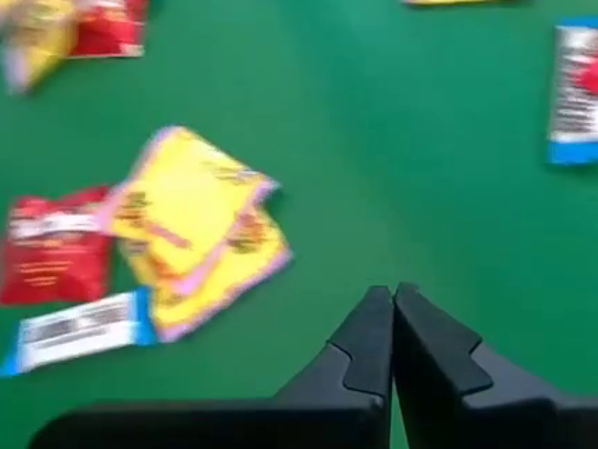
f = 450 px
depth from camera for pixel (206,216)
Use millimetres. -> about 264 mm
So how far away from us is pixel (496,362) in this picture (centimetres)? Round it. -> about 6 cm
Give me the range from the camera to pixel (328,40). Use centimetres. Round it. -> about 29 cm
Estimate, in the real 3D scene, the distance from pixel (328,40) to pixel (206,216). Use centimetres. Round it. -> about 14 cm
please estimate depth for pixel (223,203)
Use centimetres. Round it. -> about 27 cm
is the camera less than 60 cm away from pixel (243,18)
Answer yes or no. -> yes
